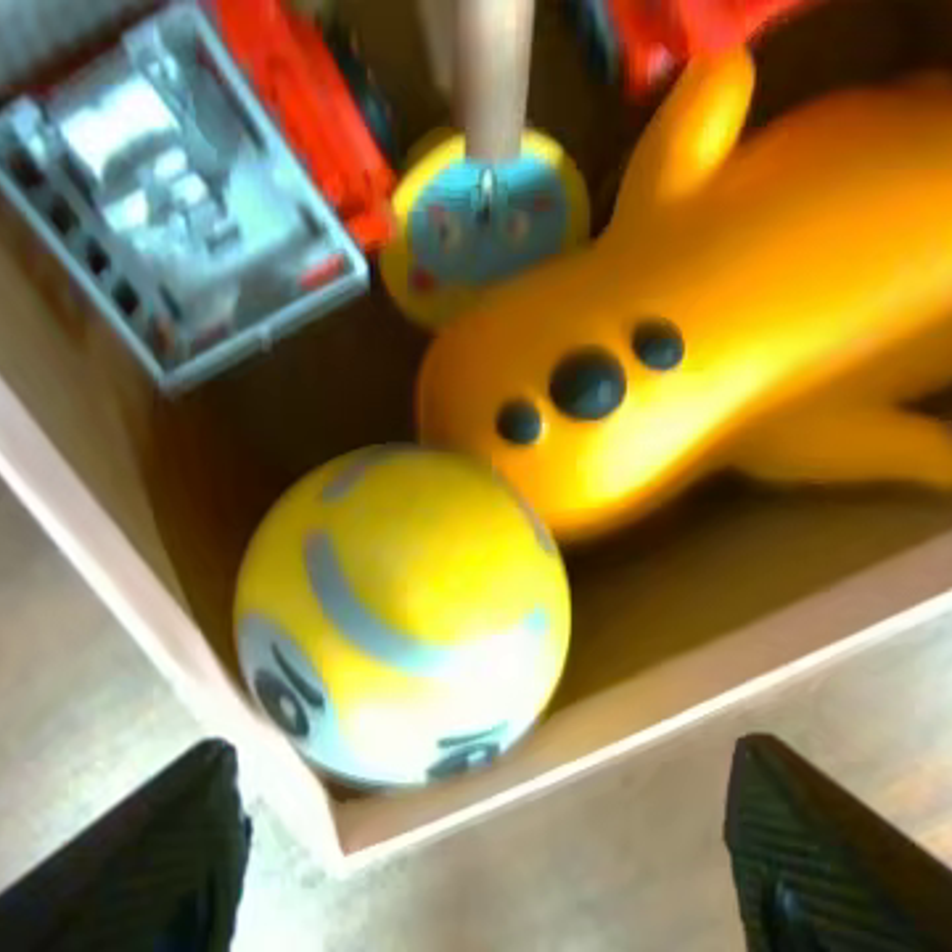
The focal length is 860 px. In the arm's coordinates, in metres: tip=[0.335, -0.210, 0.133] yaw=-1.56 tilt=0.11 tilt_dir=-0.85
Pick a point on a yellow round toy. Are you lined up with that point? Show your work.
Yellow round toy: pixel (400, 598)
Going straight down, the gripper lands at: (468, 606)
Gap right in the picture: about -0.010 m
Gap up in the picture: about 0.001 m
Picture right, in the arm's axes = (cos(yaw), sin(yaw)) = (cos(-1.56), sin(-1.56)) = (0.011, -1.000)
Picture up, in the arm's axes = (-sin(yaw), cos(yaw)) = (1.000, 0.011)
Move = gap right * picture right + gap up * picture up = -0.010 * (0.011, -1.000) + 0.001 * (1.000, 0.011) = (0.001, 0.010) m
New position = tip + move = (0.335, -0.210) + (0.001, 0.010) = (0.336, -0.200) m
Length of the move = sqrt(0.001^2 + 0.010^2) = 0.010 m
Lined up (within 0.02 m)? 0.010 < 0.02, so yes
